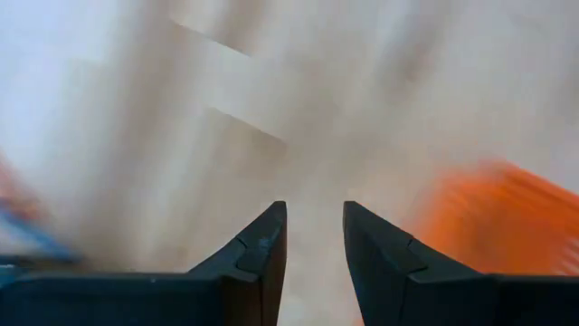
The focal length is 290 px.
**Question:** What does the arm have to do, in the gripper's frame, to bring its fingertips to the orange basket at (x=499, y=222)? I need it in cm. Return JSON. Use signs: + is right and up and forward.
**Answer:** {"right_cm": 12.5, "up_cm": -4.3, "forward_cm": 6.8}

